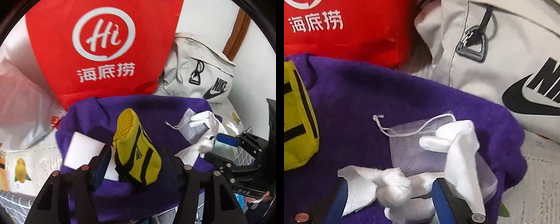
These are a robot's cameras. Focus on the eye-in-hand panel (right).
Input: How far away does the spot at column 478, row 1 sit from the point where this was shot, in mm?
Output: 169
Input: Find the real distance, not the image one, between the spot at column 548, row 117 and the white cloth at pixel column 392, row 188. Answer in mm.
Output: 190
Input: The spot at column 550, row 123 vs the white cloth at pixel column 392, row 188, which is nearer the lens?
Output: white cloth at pixel column 392, row 188
Input: Is the spot at column 368, row 203 or the spot at column 468, row 65 the nearer one?
Output: spot at column 368, row 203
Input: camera to the spot at column 327, row 134 distance pls
Answer in mm.
Output: 193
Input: Guess how far the spot at column 528, row 165 is from the lens. Answer in mm.
Output: 192
Input: How far does the spot at column 548, row 117 lie from the point of view of this shot, in mm?
Output: 185
